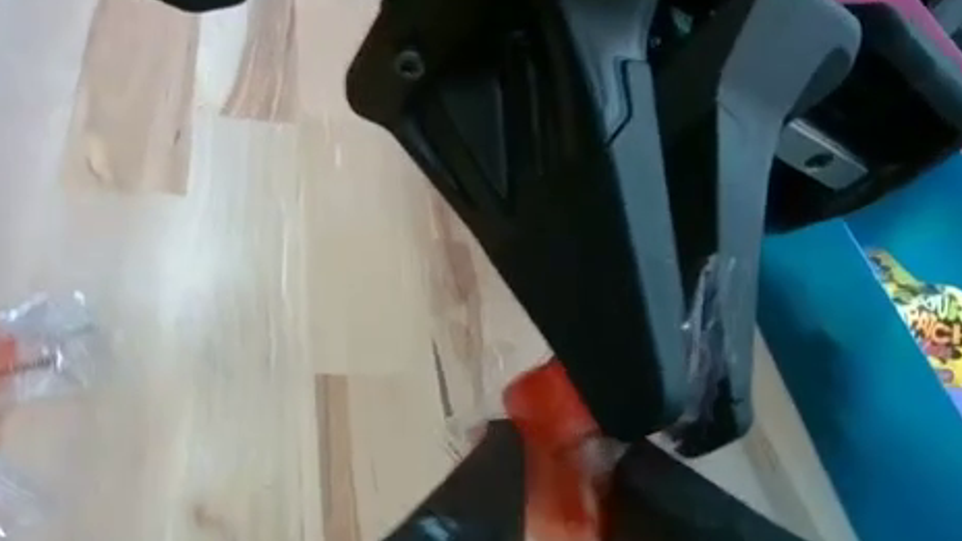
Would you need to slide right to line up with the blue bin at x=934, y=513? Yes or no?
yes
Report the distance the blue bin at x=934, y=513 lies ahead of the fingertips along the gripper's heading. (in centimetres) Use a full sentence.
In the gripper's forward direction, the gap from the tips to the blue bin at x=934, y=513 measures 9.8 cm.
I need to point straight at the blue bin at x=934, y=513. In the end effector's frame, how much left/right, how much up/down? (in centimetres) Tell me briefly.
Shift 13.4 cm to the right and 7.9 cm down.
